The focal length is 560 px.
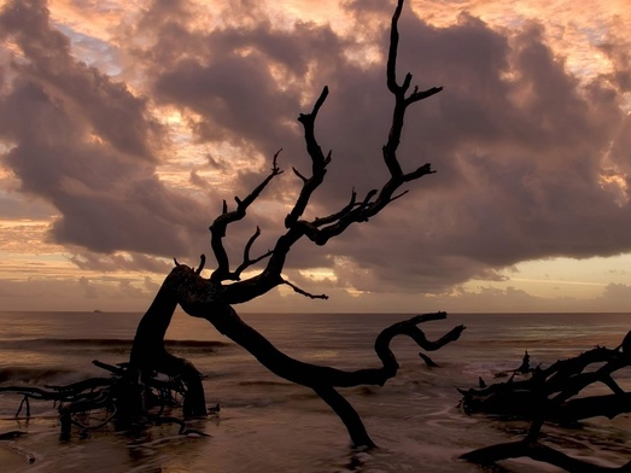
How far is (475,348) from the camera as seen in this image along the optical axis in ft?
152

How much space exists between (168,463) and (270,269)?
299cm

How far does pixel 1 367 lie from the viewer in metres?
24.4

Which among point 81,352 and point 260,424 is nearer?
point 260,424

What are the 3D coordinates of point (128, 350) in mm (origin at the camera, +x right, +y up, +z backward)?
(-14726, -8994, -45052)

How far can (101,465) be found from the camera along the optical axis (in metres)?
7.83

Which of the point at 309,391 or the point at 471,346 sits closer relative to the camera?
the point at 309,391

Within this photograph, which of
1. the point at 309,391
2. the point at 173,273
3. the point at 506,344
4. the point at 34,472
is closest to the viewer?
the point at 34,472

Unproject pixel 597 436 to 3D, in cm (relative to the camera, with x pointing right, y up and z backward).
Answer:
(504, -357, -991)

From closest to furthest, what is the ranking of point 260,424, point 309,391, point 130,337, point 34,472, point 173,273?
point 34,472 → point 173,273 → point 260,424 → point 309,391 → point 130,337

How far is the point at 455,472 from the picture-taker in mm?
7116

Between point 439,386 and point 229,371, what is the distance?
10966 millimetres

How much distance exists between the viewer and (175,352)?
134 ft

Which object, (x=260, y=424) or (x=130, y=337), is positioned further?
(x=130, y=337)

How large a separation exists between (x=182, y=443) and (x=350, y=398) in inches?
290

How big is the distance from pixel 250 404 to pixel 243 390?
11.3 feet

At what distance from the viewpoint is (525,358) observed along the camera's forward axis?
1545cm

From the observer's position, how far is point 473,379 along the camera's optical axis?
20.4 m

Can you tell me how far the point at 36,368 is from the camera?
24.6 m

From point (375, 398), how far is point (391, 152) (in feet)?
32.6

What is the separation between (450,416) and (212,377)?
45.9 ft

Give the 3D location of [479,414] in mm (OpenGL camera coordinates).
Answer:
(3552, -3847, -12091)

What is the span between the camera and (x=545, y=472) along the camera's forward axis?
691 cm
